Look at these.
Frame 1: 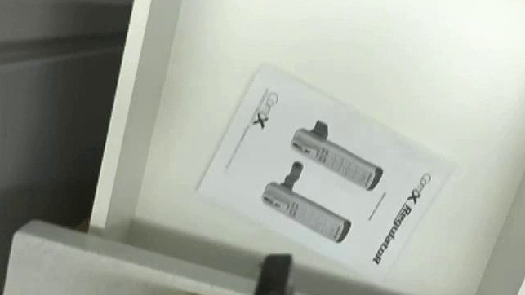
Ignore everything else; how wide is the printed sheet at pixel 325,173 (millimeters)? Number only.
148

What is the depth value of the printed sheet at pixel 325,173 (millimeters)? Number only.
603

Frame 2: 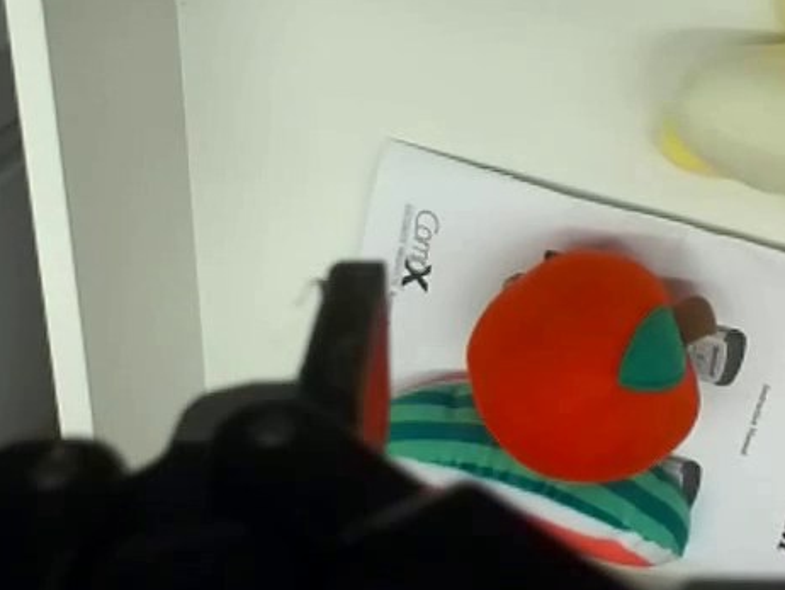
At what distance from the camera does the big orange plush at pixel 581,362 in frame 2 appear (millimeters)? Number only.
416

